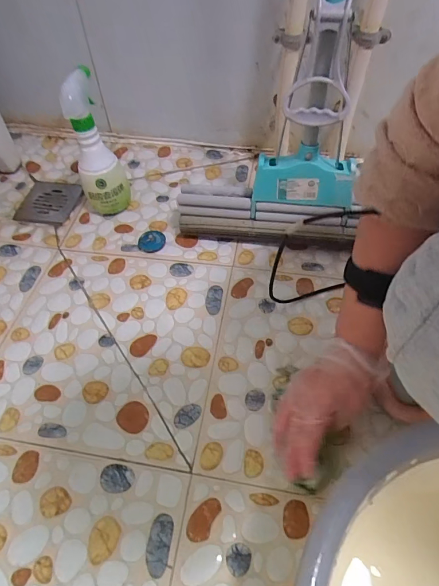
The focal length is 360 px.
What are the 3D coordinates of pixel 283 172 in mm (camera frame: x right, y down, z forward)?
(90, -167, 496)

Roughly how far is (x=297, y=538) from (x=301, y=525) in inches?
0.48

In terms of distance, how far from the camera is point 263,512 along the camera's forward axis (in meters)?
0.371

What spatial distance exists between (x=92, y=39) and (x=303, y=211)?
0.477m

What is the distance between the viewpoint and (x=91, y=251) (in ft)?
1.948

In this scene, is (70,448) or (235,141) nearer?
(70,448)

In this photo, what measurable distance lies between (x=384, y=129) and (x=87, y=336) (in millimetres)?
430

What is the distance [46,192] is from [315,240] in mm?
511

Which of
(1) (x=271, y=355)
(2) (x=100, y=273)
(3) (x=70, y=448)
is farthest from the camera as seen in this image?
(2) (x=100, y=273)

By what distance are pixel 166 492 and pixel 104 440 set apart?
0.313 feet

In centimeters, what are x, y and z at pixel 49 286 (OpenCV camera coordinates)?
(-26.4, -1.0, 55.6)

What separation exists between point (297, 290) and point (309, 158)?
18.6cm

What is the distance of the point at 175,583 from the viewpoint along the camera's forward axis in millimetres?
339

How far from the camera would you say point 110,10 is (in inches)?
22.49

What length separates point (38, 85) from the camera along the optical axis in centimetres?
69.9

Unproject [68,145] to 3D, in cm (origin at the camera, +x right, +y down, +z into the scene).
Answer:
(-31.6, -30.8, 74.7)

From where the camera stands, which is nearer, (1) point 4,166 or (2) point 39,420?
(2) point 39,420

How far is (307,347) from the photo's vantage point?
1.567 feet

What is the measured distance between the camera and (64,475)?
1.298 ft

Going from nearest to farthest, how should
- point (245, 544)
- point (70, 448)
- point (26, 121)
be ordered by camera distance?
point (245, 544), point (70, 448), point (26, 121)

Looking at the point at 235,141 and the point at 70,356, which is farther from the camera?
the point at 235,141

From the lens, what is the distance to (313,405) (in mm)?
362

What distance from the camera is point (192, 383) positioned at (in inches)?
17.89
